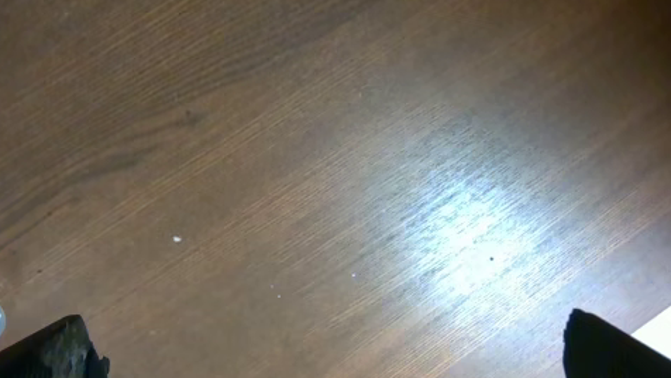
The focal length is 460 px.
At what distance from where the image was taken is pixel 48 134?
0.908 feet

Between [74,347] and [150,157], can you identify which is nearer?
[74,347]

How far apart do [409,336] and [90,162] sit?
0.898ft

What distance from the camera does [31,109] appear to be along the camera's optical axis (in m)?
0.27

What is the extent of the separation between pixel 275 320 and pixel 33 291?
168mm

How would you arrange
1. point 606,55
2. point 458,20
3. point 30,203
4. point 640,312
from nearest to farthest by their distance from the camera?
point 30,203 < point 458,20 < point 606,55 < point 640,312

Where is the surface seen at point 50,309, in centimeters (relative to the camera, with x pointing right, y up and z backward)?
(-19.5, -8.3, -30.3)

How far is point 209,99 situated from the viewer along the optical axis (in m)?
0.30

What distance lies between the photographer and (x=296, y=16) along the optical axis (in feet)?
0.98

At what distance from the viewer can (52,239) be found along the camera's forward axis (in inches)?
11.50

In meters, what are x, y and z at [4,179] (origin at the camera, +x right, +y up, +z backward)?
(-0.209, 0.006, -0.276)

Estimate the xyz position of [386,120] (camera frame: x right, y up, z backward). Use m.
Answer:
(0.037, 0.049, -0.331)

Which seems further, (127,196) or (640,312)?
(640,312)

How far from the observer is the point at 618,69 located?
36.8 centimetres

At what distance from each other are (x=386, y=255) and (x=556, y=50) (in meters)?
0.20

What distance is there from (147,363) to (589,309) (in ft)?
1.23

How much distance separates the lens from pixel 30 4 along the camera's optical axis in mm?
257

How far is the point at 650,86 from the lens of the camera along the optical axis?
0.38m

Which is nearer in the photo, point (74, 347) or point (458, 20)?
point (74, 347)

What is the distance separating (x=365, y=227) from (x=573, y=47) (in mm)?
210

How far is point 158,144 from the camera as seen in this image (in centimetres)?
29.5

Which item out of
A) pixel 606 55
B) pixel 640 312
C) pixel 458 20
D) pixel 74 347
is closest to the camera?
pixel 74 347

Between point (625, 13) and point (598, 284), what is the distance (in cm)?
22.6
